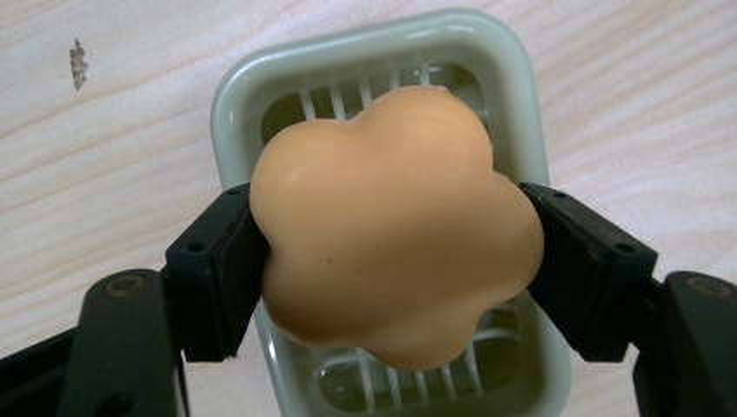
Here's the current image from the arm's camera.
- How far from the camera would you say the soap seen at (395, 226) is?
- 2.8 inches
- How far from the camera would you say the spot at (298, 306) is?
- 3.1 inches
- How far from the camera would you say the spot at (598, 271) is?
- 2.8 inches
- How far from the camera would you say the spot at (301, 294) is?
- 3.0 inches
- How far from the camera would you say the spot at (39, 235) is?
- 5.4 inches
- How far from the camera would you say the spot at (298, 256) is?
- 3.0 inches
